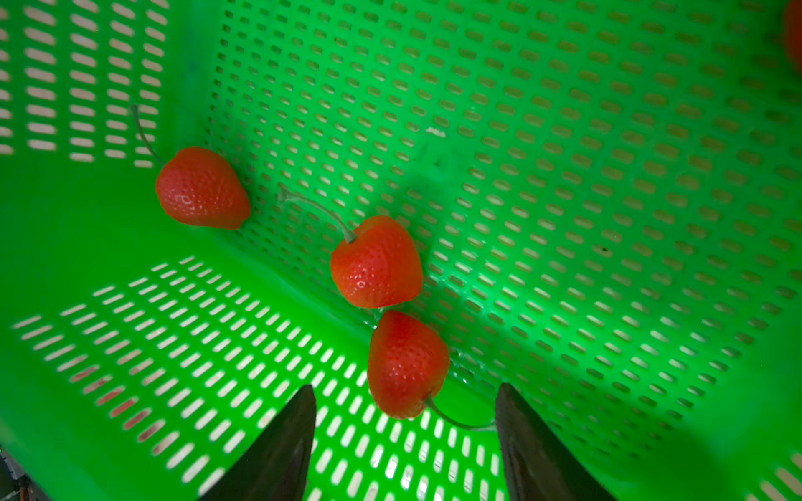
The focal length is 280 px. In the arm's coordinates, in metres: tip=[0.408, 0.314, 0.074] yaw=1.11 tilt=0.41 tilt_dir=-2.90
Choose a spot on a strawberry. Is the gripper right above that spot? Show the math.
Strawberry: at (407, 359)
Where the gripper would land: (434, 321)
Error right in the picture ≈ -0.010 m
Error up in the picture ≈ -0.013 m
Picture right, in the arm's axes = (cos(yaw), sin(yaw)) = (cos(1.11), sin(1.11)) = (0.445, 0.896)
Picture up, in the arm's axes = (-sin(yaw), cos(yaw)) = (-0.896, 0.445)
Move = error right × picture right + error up × picture up = -0.010 × (0.445, 0.896) + (-0.013) × (-0.896, 0.445) = (0.007, -0.015) m
New position = tip + move = (0.408, 0.314) + (0.007, -0.015) = (0.415, 0.299) m
Distance to move = √(0.007² + (-0.015)²) = 0.017 m
Lined up (within 0.02 m)? 0.017 < 0.02, so yes
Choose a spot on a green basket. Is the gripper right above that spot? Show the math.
Green basket: at (574, 141)
Where the gripper would land: (434, 321)
Error right in the picture ≈ 0.060 m
Error up in the picture ≈ 0.088 m
Picture right, in the arm's axes = (cos(yaw), sin(yaw)) = (cos(1.11), sin(1.11)) = (0.445, 0.896)
Picture up, in the arm's axes = (-sin(yaw), cos(yaw)) = (-0.896, 0.445)
Move = error right × picture right + error up × picture up = 0.060 × (0.445, 0.896) + 0.088 × (-0.896, 0.445) = (-0.052, 0.093) m
New position = tip + move = (0.408, 0.314) + (-0.052, 0.093) = (0.356, 0.407) m
Distance to move = √((-0.052)² + 0.093²) = 0.107 m
Lined up (within 0.02 m)? 0.107 ≥ 0.02, so no
